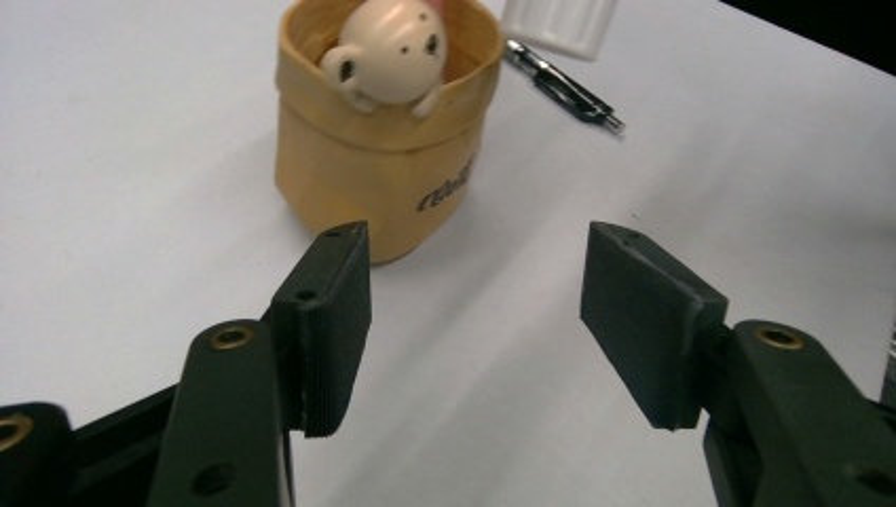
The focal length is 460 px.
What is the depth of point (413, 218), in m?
0.17
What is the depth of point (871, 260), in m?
0.23
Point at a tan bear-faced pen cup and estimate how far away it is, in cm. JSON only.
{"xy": [375, 165], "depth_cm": 14.3}
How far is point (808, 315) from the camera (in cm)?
20.3
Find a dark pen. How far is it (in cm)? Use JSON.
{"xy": [561, 89], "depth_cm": 26.4}
